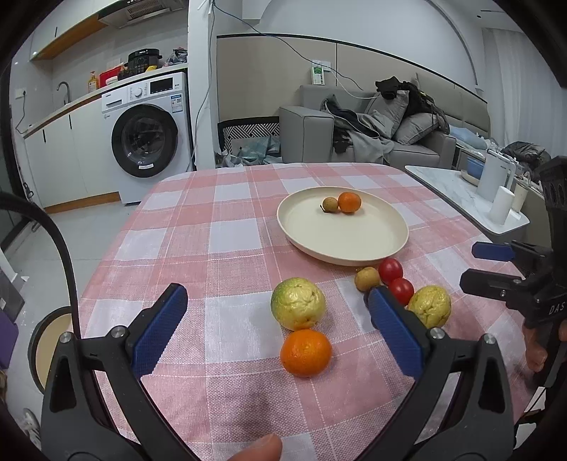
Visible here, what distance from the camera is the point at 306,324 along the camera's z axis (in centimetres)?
16.3

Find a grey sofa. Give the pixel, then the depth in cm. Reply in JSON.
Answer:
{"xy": [306, 133], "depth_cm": 111.9}

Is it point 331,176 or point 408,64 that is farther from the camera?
point 408,64

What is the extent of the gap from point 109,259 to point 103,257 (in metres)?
0.01

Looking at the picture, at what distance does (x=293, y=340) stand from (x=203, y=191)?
0.37 metres

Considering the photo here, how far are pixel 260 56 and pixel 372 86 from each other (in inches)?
43.23

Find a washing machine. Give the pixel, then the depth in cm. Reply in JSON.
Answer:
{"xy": [148, 138], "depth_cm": 127.3}

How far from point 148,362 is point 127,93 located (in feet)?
4.90

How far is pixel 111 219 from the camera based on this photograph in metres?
1.18

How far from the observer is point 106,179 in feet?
4.03

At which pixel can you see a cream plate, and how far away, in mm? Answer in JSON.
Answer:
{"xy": [354, 245], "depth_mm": 286}

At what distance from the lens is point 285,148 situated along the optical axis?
5.289ft

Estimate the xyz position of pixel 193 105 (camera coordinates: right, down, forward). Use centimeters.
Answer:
(-51.6, -70.8, 112.5)

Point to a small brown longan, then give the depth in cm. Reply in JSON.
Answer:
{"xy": [330, 205], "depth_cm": 34.8}

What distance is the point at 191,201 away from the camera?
1.315 ft

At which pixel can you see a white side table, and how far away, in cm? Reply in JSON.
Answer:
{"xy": [461, 192], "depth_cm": 70.8}

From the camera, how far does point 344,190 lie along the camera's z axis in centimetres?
38.5

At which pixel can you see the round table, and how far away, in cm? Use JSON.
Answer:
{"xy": [212, 248], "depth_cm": 28.7}

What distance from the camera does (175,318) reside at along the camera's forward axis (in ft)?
0.31

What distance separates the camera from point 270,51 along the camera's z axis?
1428 mm

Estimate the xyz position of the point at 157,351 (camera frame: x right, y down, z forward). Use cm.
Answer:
(-5.2, 5.6, 7.1)

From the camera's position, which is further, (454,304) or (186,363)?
(454,304)

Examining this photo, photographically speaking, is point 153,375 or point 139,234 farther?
point 139,234
